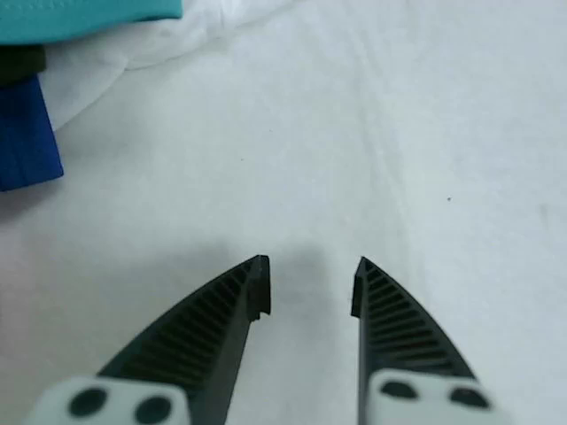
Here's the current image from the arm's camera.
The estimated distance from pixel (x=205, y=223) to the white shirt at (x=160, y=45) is 6.5 centimetres.
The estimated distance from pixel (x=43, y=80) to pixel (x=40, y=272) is 6.7 centimetres.
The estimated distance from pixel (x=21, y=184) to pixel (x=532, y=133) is 18.3 centimetres.
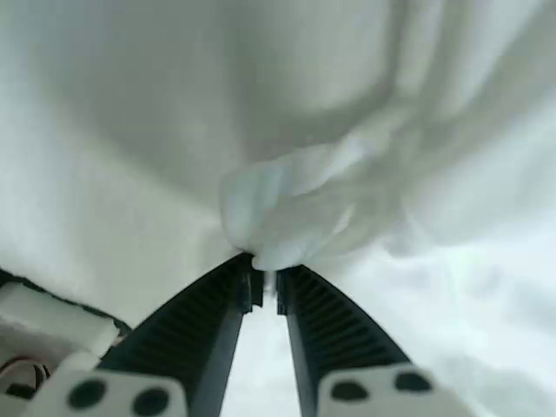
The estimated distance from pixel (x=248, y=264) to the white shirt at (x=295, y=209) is 2.4 centimetres.
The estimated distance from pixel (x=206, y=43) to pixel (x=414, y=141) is 5.8 centimetres.
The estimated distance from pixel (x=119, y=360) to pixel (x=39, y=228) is 9.0 centimetres.
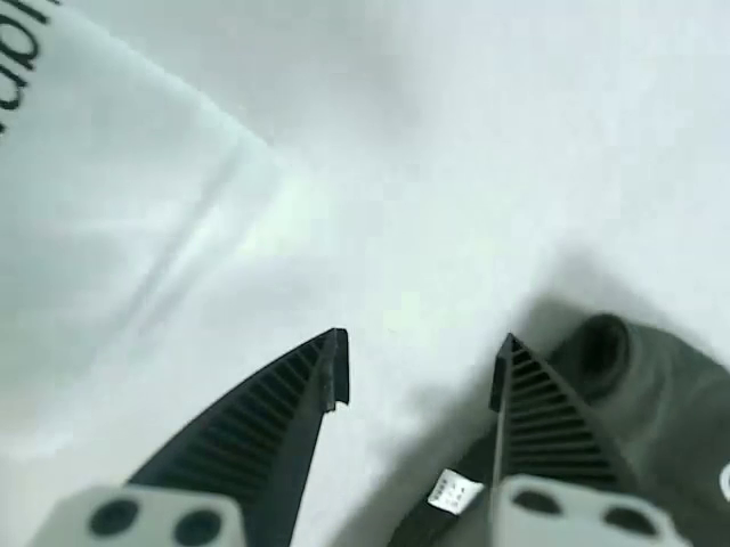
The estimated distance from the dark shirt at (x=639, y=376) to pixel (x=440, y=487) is 7.6 centimetres.
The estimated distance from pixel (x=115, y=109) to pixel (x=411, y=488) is 18.0 centimetres.
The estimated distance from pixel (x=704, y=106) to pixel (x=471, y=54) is 8.1 centimetres.
